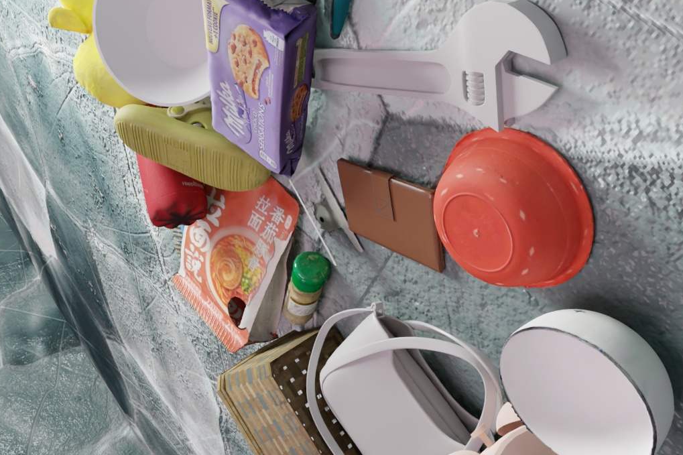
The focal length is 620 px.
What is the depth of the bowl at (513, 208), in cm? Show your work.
Endpoints: (432, 209), (593, 209)
True size: about 11.7 cm
Size in the image = 593 - 432 = 161 px
Depth = focal length * true size / size in the image = 620 * 11.7 / 161 = 45.1 cm
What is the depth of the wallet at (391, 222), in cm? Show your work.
Endpoints: (338, 159), (442, 272)
True size: about 14.1 cm
Size in the image = sqrt((442 - 338)^2 + (272 - 159)^2) = 154 px
Depth = focal length * true size / size in the image = 620 * 14.1 / 154 = 56.8 cm
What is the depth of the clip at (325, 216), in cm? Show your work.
Endpoints: (314, 166), (361, 252)
True size: about 10.4 cm
Size in the image = sqrt((361 - 314)^2 + (252 - 166)^2) = 98 px
Depth = focal length * true size / size in the image = 620 * 10.4 / 98 = 65.8 cm
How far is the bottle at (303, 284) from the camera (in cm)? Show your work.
Endpoints: (317, 252), (291, 324)
True size: about 9.1 cm
Size in the image = sqrt((317 - 291)^2 + (324 - 252)^2) = 77 px
Depth = focal length * true size / size in the image = 620 * 9.1 / 77 = 73.3 cm
